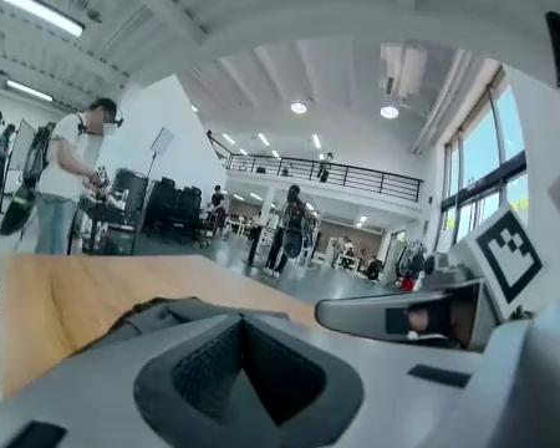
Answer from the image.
Q: From the camera, how far is the spot at [199, 149] in m? Leave out the unit.
A: 4.57
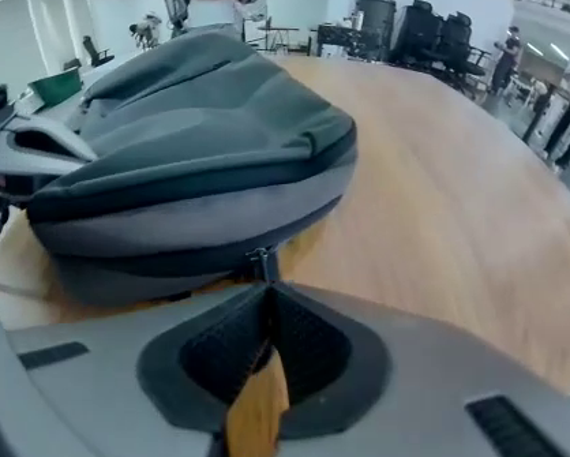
Q: From the camera, how far is the spot at [368, 6] in m? Leave out the unit.
A: 1.72
